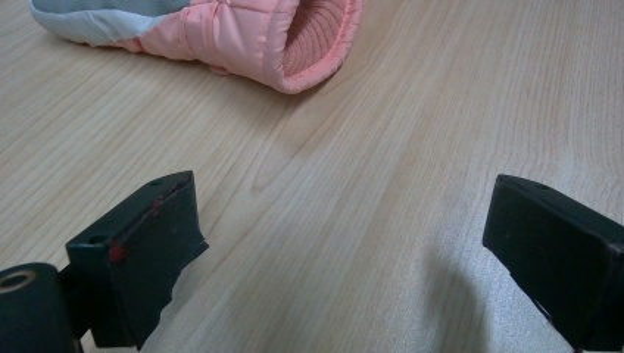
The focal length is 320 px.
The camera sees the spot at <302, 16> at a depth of 16 cm.
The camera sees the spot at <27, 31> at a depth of 21 cm.
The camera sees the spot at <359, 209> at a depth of 12 cm.
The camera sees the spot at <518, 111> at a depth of 14 cm.
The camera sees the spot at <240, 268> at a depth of 11 cm.
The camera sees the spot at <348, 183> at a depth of 13 cm.
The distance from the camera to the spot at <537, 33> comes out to 17 cm.
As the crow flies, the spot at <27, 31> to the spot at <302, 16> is 19 cm.
